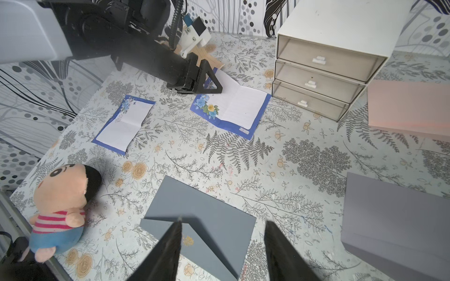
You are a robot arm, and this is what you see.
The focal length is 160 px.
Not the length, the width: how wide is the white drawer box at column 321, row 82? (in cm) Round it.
4 centimetres

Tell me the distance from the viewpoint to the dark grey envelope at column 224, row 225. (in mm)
300 millimetres

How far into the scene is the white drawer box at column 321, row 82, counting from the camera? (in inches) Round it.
11 inches

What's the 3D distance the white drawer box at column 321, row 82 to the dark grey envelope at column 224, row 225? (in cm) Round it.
30 centimetres

